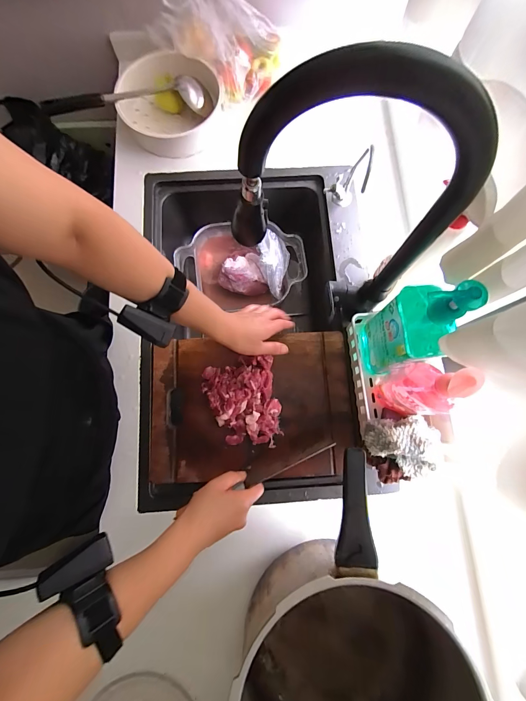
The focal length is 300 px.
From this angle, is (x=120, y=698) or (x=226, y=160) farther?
(x=226, y=160)

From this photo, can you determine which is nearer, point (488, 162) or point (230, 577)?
point (488, 162)

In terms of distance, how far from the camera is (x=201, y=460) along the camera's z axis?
0.543 metres

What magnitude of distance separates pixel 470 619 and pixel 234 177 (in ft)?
2.868

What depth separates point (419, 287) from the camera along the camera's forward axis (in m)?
0.408

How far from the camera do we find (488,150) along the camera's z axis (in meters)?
0.239

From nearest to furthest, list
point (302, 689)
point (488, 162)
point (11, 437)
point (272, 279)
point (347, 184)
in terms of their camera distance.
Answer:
1. point (488, 162)
2. point (11, 437)
3. point (302, 689)
4. point (347, 184)
5. point (272, 279)

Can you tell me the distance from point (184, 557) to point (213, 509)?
0.061 meters

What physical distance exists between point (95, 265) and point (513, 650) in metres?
0.695

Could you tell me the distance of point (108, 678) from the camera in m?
0.462

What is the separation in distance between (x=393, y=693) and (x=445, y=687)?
0.078 meters

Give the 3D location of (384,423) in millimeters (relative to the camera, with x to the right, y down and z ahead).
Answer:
(184, 111, 462)

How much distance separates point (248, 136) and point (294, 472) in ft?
1.603

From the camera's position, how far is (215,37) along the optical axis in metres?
0.565

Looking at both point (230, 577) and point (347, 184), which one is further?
point (347, 184)

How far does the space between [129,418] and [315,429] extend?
0.343 metres

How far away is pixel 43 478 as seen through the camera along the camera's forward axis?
12.95 inches

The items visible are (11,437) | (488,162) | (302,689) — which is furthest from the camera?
(302,689)

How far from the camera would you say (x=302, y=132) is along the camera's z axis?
0.604 m

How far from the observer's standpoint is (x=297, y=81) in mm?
211

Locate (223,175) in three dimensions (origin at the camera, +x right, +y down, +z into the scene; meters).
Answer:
(-0.088, -0.392, 0.680)

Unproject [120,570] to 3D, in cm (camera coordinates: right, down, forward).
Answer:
(-16.2, 25.1, 34.6)

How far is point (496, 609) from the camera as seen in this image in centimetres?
41.5
